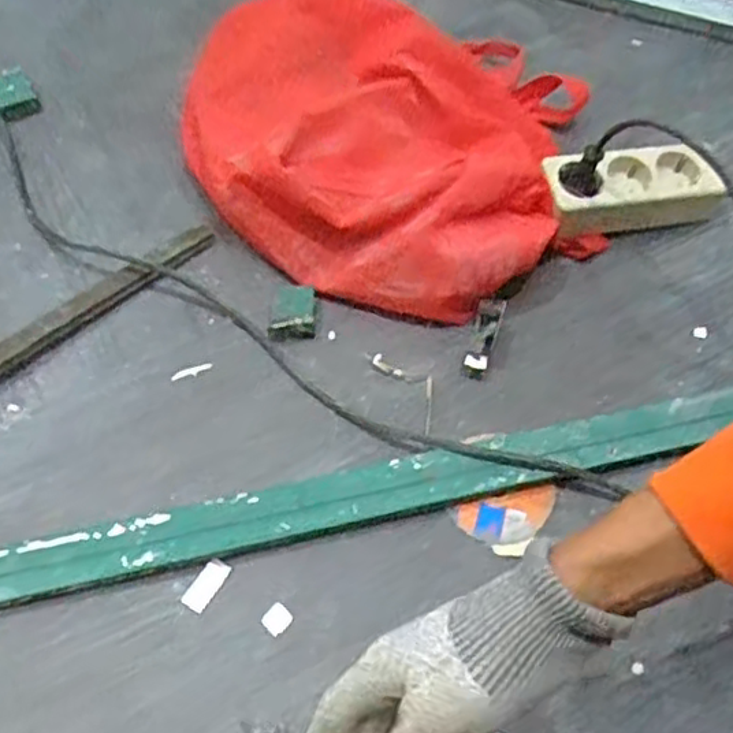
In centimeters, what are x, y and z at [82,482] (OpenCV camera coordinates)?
(-20.7, 8.4, 58.5)

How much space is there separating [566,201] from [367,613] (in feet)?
1.185

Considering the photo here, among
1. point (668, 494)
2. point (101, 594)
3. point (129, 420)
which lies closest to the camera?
point (668, 494)

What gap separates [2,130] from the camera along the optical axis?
29.13 inches

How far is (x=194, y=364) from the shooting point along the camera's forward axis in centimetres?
63.9

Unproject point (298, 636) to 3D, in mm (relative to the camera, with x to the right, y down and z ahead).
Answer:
(-46, 183, 541)

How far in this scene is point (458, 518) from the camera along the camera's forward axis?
57.9cm

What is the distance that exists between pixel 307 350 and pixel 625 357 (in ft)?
0.844

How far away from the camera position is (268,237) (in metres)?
0.656

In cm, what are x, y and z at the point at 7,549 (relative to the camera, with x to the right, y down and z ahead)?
(-24.3, 12.4, 54.3)

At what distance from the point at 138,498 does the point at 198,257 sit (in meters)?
0.212

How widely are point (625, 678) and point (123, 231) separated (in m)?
0.525

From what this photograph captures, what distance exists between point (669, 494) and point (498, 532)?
23.2cm

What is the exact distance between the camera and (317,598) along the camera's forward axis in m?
0.550

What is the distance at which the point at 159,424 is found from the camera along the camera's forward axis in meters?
0.616

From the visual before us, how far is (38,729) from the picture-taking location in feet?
1.675

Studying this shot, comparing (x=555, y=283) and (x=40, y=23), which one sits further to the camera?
(x=40, y=23)

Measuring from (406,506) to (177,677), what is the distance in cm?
19.2

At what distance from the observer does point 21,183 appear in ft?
2.354

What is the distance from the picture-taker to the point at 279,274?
676 millimetres

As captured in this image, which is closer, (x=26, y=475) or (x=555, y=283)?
(x=26, y=475)

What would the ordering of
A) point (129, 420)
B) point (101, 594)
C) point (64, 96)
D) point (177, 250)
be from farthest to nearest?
point (64, 96)
point (177, 250)
point (129, 420)
point (101, 594)
